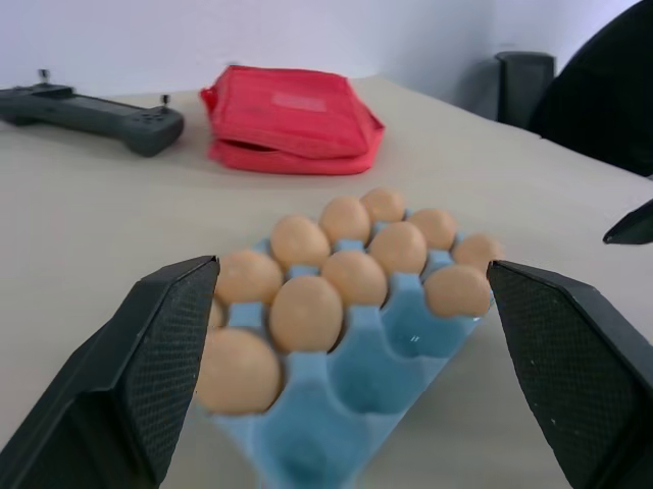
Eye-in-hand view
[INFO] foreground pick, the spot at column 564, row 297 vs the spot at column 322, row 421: the spot at column 564, row 297
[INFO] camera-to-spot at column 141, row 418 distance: 6.2 centimeters
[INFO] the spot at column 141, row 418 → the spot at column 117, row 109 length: 50.3 centimeters
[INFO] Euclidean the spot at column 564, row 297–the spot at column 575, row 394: 1.7 centimeters
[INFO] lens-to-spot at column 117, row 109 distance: 47.4 centimeters
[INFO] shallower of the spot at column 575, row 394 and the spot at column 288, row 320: the spot at column 575, row 394
